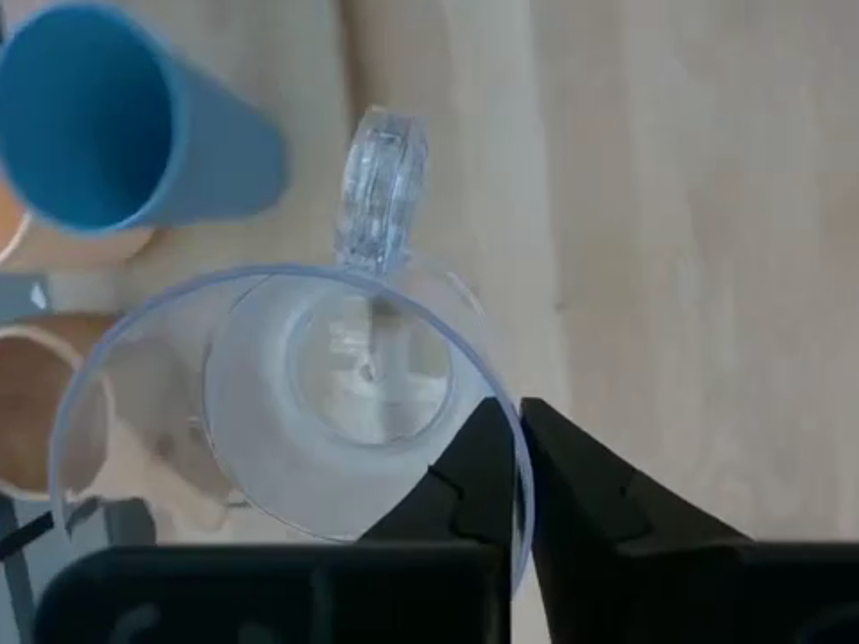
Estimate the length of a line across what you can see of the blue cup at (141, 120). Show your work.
Real span ≈ 7.6 cm
Opposite edges: (64, 226), (185, 61)
Apparent span = sqrt((185 - 64)^2 + (226 - 61)^2) = 205 px
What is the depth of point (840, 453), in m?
0.313
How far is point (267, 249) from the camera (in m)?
0.309
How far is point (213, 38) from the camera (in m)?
0.300
